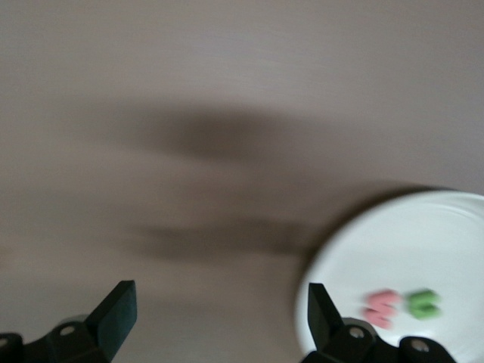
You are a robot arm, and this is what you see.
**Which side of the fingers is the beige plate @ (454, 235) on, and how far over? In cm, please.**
Probably 18.2 centimetres to the right.

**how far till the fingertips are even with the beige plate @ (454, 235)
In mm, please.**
The beige plate @ (454, 235) is 71 millimetres ahead.

